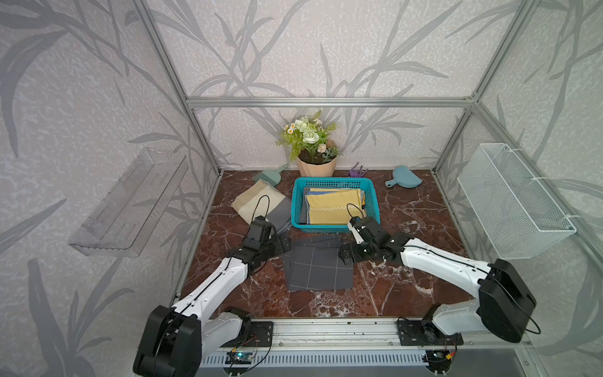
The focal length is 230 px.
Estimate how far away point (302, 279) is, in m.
0.85
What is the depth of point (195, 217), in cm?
107.5
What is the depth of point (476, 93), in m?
0.93
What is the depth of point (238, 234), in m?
0.99
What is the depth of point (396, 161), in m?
1.26
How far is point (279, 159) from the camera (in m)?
1.23
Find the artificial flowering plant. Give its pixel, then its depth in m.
(306, 138), 0.913 m
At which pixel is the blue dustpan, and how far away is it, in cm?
(402, 176), 120.2 cm
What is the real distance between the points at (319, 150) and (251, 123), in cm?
33.9
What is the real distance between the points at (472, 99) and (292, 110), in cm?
74.8
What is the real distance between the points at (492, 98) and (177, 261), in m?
1.40
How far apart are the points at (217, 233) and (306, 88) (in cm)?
71.8
